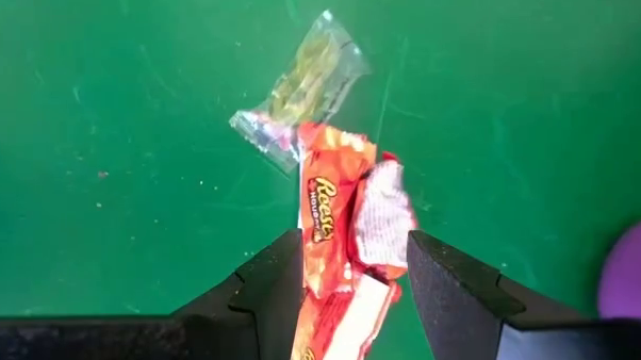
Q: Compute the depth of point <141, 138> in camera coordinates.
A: 16.6 centimetres
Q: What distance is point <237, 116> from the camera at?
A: 17.4 centimetres
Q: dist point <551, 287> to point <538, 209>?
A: 5.6 centimetres
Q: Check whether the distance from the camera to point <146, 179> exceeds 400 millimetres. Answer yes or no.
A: No
